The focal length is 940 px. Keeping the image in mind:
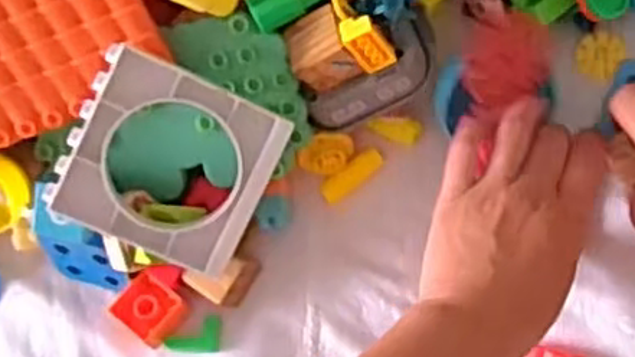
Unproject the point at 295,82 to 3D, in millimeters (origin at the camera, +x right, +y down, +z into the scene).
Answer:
(-11, -51, 503)

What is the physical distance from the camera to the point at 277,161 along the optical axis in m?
0.496

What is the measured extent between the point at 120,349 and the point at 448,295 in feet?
0.688

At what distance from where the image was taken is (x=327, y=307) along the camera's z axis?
543 millimetres

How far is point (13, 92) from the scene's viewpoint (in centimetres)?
50.9

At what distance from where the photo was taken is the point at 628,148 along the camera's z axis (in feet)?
1.666

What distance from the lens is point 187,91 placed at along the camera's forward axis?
1.588 feet

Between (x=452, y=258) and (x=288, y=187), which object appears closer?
(x=452, y=258)

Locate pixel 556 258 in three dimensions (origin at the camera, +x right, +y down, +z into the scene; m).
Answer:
(0.123, 0.041, 0.473)

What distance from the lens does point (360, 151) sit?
21.33 inches

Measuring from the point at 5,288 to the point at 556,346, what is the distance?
326 millimetres

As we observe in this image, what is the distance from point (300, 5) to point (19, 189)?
0.608ft

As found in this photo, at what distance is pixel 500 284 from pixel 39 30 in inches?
10.44

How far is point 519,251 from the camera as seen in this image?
46.1 centimetres

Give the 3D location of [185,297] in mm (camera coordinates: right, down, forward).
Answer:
(-75, 68, 543)

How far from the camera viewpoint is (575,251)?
48.9 cm

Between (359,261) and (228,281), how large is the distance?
3.01 inches

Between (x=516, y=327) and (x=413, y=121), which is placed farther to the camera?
(x=413, y=121)

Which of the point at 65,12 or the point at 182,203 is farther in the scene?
the point at 182,203

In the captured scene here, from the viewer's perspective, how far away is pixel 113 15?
0.485 meters

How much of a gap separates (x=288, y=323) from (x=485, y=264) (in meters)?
0.137
